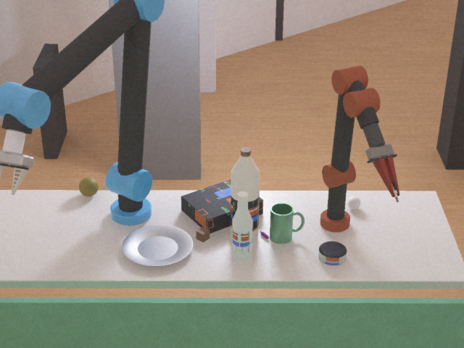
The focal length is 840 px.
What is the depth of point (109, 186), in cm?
267.8
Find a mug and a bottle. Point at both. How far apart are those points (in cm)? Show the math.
Mug: pixel (283, 222), depth ≈ 257.7 cm
Bottle: pixel (248, 184), depth ≈ 250.9 cm
Gap across the image ≈ 16.1 cm
Depth gap = 257.7 − 250.9 = 6.8 cm
Distance = √(gap across the image² + depth gap²) = √(16.1² + 6.8²) = 17.5 cm
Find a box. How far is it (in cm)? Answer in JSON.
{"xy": [211, 206], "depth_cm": 269.5}
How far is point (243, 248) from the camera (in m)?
2.499
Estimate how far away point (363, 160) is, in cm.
436.5
